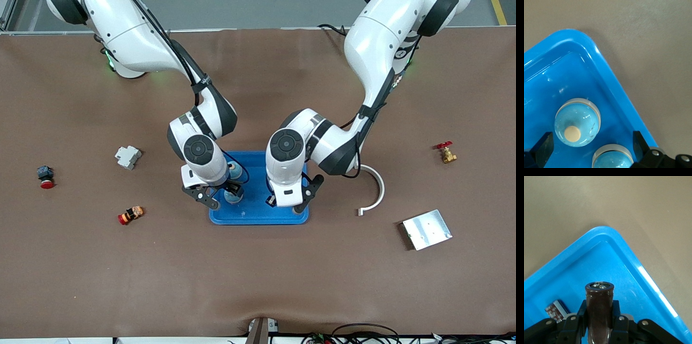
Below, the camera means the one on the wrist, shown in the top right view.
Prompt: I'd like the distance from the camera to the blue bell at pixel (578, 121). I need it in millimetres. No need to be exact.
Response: 163 mm

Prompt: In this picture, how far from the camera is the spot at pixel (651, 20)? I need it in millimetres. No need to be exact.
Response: 182 mm

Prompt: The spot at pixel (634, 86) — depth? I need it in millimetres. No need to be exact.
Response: 197 mm

